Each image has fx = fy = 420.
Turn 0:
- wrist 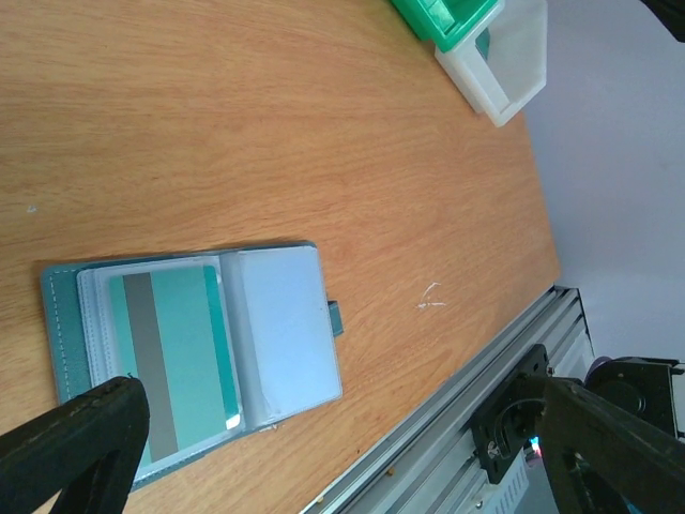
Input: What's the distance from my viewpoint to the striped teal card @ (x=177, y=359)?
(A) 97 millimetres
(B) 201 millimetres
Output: (B)
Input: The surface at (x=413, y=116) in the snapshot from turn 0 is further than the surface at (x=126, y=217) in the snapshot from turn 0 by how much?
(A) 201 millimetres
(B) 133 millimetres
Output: (A)
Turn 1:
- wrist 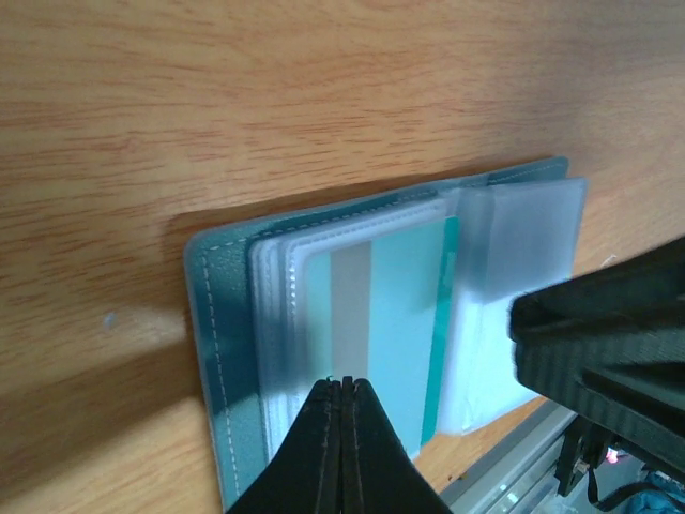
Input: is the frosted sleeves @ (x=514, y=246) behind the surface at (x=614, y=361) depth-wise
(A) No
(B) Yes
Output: (B)
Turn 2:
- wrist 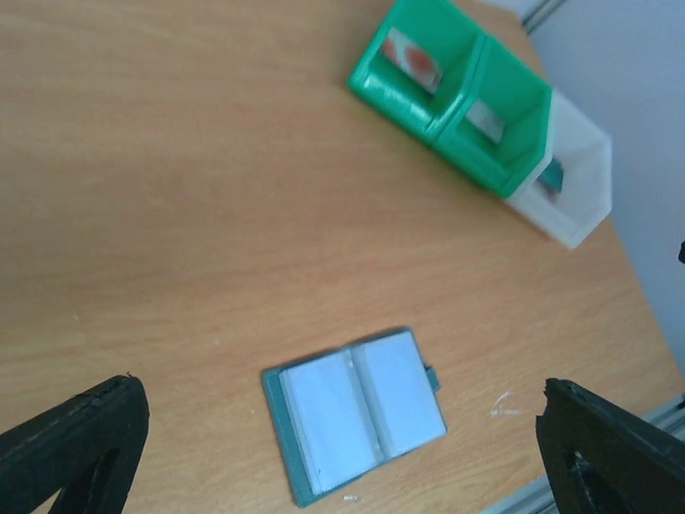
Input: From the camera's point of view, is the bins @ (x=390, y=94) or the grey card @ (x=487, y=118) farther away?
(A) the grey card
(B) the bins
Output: (A)
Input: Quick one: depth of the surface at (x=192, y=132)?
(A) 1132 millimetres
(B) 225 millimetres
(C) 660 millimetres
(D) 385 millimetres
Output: (D)
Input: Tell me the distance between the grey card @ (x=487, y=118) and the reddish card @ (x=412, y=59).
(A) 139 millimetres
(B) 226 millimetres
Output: (A)
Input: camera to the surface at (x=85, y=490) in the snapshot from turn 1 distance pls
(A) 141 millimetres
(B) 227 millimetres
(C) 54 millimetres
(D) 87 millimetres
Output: (D)
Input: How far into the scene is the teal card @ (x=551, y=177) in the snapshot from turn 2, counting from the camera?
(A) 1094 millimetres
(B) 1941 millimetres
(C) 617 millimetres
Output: (C)
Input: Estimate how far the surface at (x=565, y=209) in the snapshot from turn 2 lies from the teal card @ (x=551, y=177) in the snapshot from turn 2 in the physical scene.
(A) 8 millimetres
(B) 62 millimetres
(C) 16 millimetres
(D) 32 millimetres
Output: (B)
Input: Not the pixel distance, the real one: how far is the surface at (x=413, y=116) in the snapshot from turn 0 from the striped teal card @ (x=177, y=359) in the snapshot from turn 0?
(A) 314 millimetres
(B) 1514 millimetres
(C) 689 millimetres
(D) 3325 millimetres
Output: (A)
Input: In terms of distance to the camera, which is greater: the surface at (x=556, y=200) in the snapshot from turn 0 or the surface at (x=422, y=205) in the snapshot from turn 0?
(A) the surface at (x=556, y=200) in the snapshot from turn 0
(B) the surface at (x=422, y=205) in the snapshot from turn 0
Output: (A)
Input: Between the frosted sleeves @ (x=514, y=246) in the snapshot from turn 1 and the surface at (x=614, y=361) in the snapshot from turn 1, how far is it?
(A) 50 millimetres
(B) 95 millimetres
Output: (A)
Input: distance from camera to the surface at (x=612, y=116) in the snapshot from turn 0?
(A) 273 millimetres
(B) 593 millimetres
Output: (B)
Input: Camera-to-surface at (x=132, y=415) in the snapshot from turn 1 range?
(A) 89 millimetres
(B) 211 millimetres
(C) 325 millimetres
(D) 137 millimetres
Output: (A)
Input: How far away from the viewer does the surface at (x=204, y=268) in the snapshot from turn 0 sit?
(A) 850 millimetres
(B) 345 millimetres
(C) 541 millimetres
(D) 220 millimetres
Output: (D)
